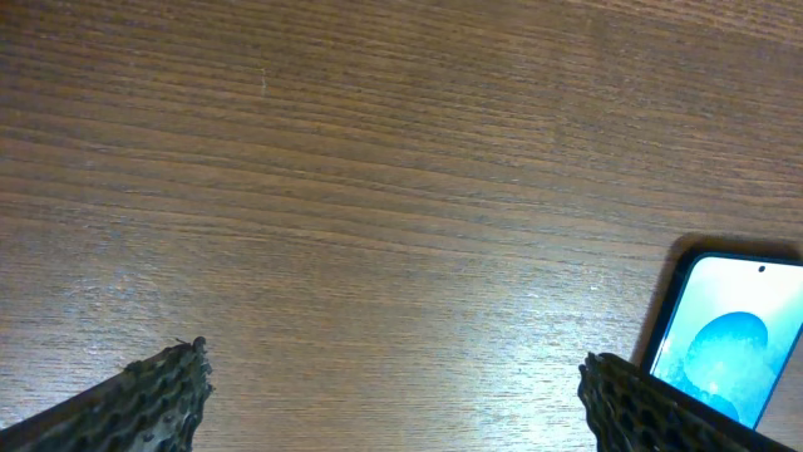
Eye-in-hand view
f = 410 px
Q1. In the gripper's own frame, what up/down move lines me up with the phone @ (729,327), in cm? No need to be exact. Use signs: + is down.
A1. 6

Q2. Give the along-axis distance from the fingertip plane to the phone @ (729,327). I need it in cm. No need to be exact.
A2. 9

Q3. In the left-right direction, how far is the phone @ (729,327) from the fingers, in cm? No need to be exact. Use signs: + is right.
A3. 16

